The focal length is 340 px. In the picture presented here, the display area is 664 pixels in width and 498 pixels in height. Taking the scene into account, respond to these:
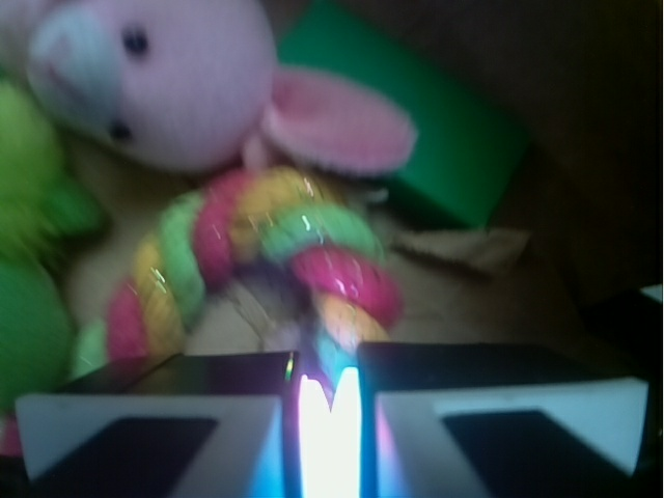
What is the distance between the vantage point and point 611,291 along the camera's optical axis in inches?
3.07

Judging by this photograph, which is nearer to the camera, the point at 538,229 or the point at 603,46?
the point at 603,46

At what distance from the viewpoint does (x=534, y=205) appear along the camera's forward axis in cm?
8.1

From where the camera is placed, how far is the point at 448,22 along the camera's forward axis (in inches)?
3.16

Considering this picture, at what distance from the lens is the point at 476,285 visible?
0.08 m

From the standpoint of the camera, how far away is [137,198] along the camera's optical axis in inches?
3.00

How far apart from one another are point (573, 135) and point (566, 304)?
0.131 ft

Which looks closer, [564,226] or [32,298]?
[32,298]

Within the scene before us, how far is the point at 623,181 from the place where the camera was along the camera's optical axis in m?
0.07

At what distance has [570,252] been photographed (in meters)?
0.08

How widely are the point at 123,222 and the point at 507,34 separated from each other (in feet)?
0.32

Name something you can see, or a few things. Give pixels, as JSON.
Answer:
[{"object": "rope", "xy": [259, 232]}]

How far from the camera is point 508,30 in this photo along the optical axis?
0.07 meters

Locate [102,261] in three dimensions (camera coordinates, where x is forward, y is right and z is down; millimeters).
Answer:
(73, -47, 2)

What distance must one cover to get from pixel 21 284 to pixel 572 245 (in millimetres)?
115

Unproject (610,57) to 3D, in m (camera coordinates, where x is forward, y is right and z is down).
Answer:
(0.061, 0.060, -0.040)
